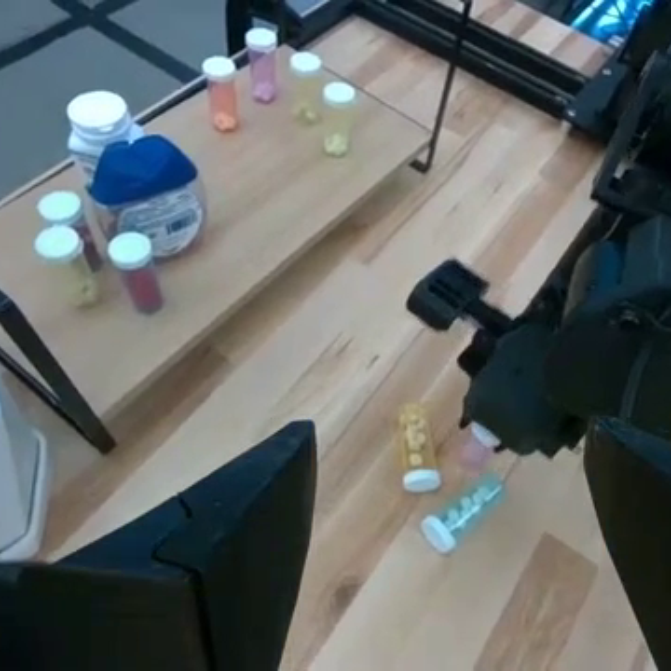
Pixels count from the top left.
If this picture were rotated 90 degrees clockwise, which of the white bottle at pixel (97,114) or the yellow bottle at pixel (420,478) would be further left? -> The yellow bottle.
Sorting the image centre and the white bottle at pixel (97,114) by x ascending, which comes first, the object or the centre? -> The object.
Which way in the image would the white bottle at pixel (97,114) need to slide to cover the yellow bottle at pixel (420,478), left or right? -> Right.
